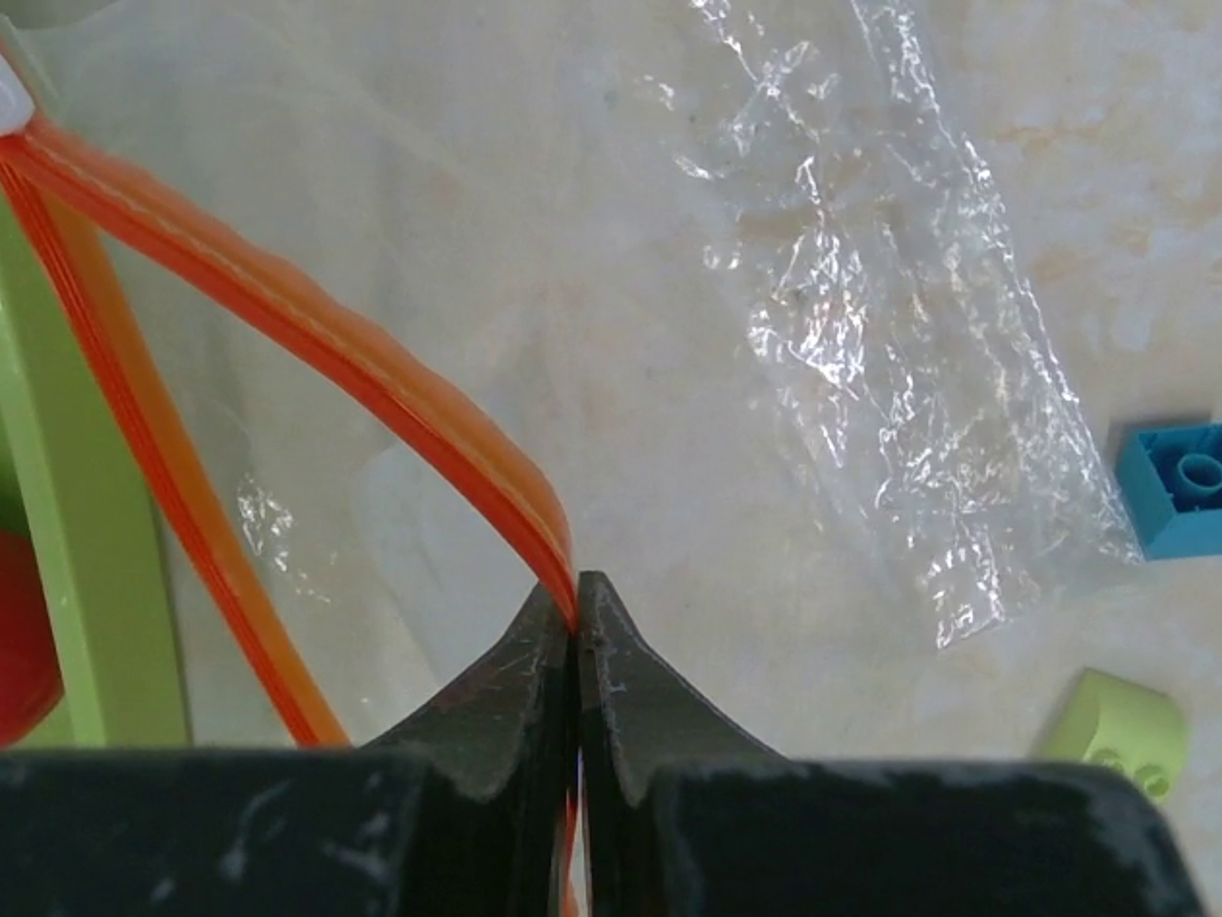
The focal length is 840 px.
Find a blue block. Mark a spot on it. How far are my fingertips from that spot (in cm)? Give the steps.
Where the fingertips would meet: at (575, 586), depth ~ 14.9 cm
Blue block: at (1203, 502), depth ~ 25.5 cm
Forward = object depth - fingertip depth = 25.5 - 14.9 = 10.6 cm
Right of the fingertips ~ 19.0 cm
Down from the fingertips ~ -1.1 cm
Distance = sqrt(forward**2 + right**2 + down**2) = sqrt(10.6**2 + 19.0**2 + (-1.1)**2) = 21.8 cm
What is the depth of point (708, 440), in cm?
27.4
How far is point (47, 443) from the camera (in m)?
0.20
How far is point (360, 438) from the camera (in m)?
0.28
